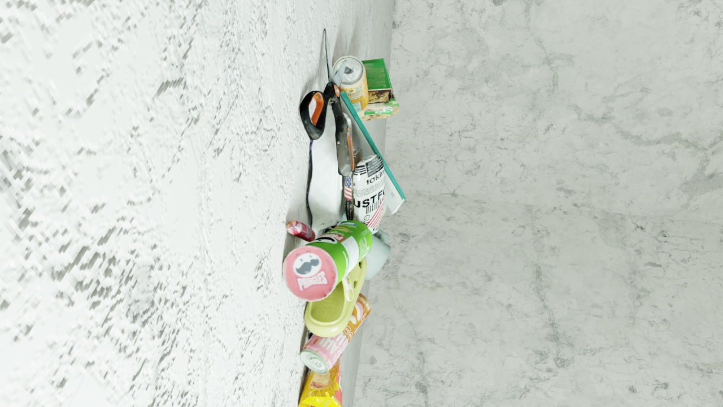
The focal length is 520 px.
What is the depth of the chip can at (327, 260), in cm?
75.0
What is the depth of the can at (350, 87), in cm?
93.9
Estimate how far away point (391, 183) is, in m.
0.912
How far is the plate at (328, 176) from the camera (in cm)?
84.7
